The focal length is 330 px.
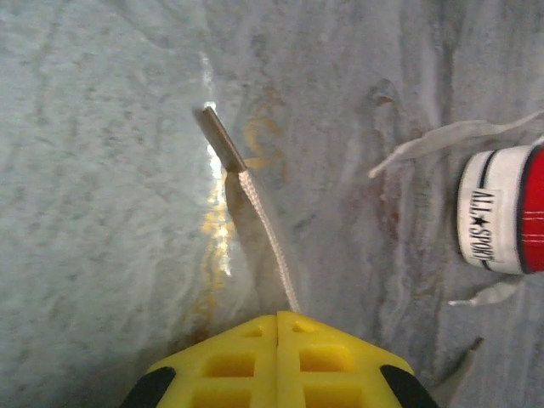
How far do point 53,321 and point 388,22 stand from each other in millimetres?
140

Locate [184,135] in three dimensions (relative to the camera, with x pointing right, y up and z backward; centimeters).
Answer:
(-2.1, 1.6, -7.7)

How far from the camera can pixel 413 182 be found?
0.14m

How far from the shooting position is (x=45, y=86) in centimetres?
6.0

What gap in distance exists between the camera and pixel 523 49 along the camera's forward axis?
225 mm

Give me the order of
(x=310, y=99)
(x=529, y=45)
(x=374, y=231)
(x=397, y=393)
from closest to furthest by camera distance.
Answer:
1. (x=397, y=393)
2. (x=310, y=99)
3. (x=374, y=231)
4. (x=529, y=45)

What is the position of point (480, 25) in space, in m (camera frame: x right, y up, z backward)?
(0.113, 0.098, -0.179)

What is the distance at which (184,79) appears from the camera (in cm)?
7.6

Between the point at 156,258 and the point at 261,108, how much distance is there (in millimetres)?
48

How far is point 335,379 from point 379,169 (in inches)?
3.39

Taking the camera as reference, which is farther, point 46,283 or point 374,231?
point 374,231

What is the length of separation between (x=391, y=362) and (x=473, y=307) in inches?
6.39

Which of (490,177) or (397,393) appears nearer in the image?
(397,393)

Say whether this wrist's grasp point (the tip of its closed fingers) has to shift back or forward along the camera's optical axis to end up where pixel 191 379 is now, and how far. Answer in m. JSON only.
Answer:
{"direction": "back", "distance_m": 0.033}

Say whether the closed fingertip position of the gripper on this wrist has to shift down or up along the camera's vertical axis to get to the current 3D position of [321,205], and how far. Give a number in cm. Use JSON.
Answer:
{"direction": "up", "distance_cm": 3.5}

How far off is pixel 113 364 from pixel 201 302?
0.074ft

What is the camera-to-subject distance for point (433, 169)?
15.3cm

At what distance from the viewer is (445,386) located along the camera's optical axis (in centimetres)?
17.1

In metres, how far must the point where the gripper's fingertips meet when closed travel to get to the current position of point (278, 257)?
0.02

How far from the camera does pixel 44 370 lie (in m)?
0.06

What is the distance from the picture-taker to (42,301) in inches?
2.42

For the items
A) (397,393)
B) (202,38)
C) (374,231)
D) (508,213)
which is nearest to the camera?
(397,393)

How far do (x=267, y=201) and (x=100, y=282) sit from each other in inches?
1.80

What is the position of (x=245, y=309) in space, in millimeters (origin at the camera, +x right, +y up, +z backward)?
(-8, -29, -91)

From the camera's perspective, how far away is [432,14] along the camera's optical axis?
146 mm

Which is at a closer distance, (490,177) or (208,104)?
(208,104)

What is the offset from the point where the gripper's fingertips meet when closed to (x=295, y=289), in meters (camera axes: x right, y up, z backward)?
(0.006, 0.009, -0.009)
